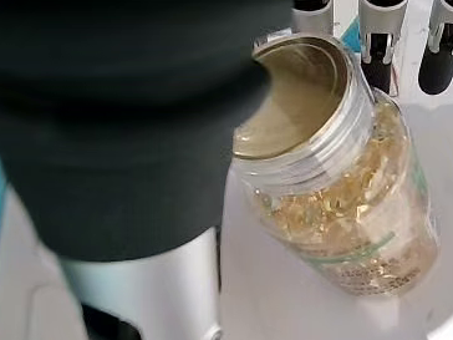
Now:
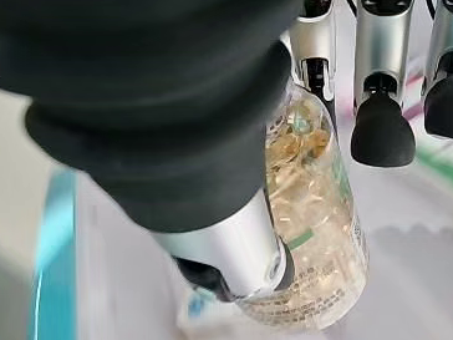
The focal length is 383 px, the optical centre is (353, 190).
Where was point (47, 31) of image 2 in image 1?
on the gripper
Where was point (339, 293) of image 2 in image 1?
moved
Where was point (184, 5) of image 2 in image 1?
on the gripper
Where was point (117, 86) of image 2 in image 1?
on the gripper
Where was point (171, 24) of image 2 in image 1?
on the gripper
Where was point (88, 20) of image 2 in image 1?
on the gripper
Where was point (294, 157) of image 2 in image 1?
moved
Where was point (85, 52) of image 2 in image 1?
on the gripper
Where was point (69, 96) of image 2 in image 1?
on the gripper
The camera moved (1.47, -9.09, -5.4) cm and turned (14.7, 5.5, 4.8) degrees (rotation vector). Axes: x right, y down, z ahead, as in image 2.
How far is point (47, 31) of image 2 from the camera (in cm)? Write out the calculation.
Same point in image 1: it moves with the camera, so can't triangulate
Depth ≈ 4.0 cm
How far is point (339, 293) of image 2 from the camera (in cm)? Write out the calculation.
Same point in image 1: it moved, so can't triangulate
Depth ≈ 13.0 cm
